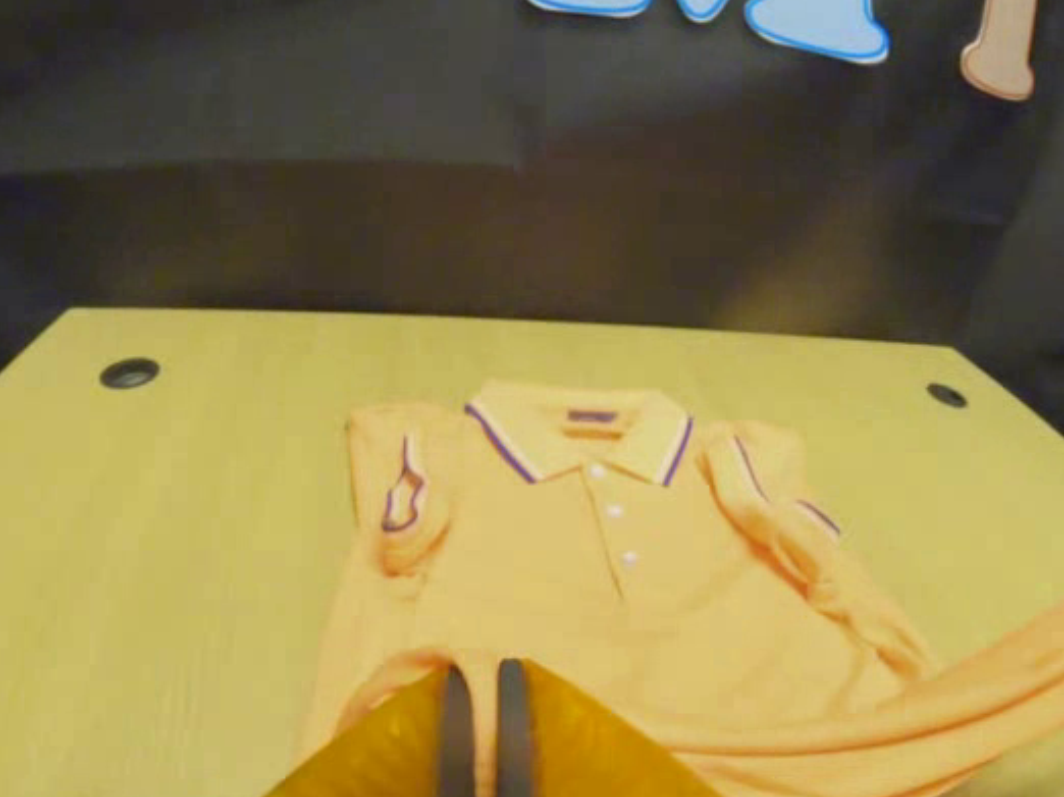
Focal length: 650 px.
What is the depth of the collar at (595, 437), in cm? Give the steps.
Real size ≈ 16.5 cm
Endpoints: (484, 430), (690, 443)
Size in the image = √((690 − 484)² + (443 − 430)²) = 206 px
Depth = focal length × real size ÷ size in the image = 650 × 16.5 ÷ 206 = 52.1 cm
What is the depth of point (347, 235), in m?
0.661
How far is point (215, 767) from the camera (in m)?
0.238
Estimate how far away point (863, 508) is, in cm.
44.3
